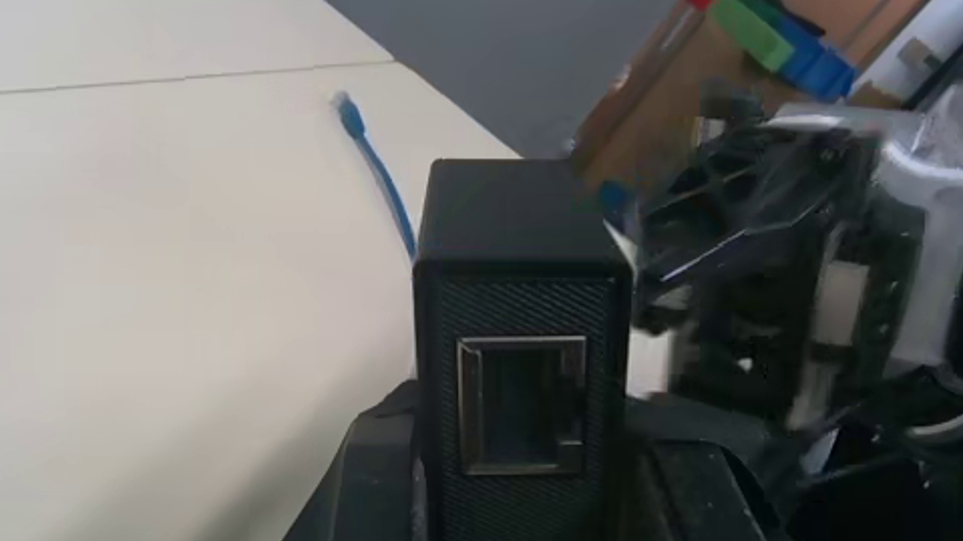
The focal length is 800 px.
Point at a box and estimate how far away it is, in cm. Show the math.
Position in the image: (521, 463)
Edges: (421, 446), (624, 446)
Span in the image = 624 - 421 = 203 px
True span ≈ 2.1 cm
Depth = focal length × true span / span in the image = 800 × 2.1 / 203 = 8.3 cm
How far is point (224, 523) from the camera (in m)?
0.233
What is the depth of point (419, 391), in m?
0.081
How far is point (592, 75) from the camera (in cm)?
73.5
